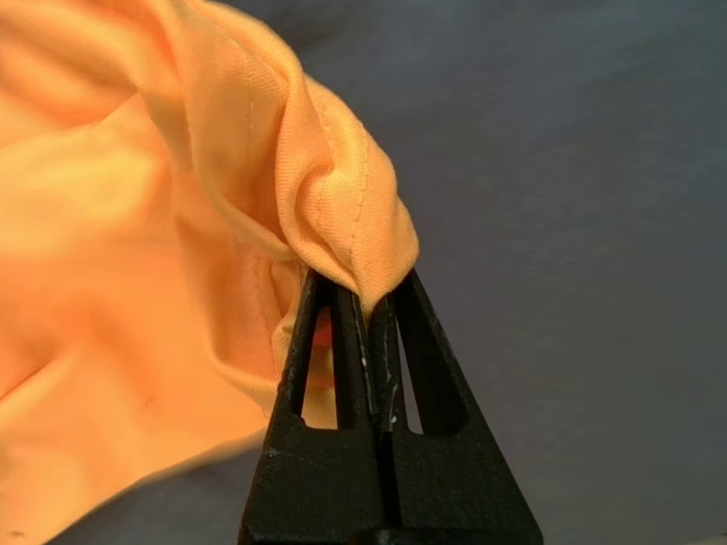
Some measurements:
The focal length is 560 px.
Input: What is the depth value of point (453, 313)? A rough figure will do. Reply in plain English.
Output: Its depth is about 21cm.
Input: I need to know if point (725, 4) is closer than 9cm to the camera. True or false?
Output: False.
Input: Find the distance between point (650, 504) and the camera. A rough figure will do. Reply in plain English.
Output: I'd say 23cm.
